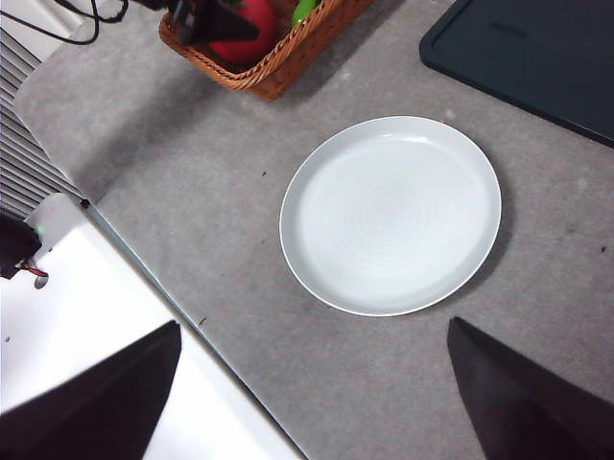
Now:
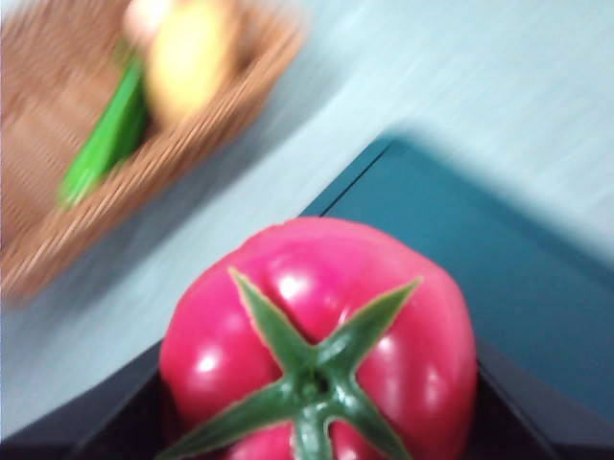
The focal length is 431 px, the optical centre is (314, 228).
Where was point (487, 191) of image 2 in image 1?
out of view
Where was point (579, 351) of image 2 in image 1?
out of view
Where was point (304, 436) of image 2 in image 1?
out of view
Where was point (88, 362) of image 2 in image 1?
[319, 119]
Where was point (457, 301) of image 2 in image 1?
out of view
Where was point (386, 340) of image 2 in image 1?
out of view
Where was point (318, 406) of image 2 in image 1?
out of view
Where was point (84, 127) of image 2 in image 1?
out of view
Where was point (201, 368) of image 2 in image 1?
moved
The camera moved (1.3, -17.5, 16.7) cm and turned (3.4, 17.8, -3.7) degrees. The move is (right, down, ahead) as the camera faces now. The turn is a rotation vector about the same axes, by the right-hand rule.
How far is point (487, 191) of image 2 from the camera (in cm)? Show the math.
Match in image 1: out of view, so can't triangulate
Depth by eye: about 30.9 cm
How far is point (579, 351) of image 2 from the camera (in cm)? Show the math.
Match in image 1: out of view, so can't triangulate
Depth by eye: about 25.7 cm
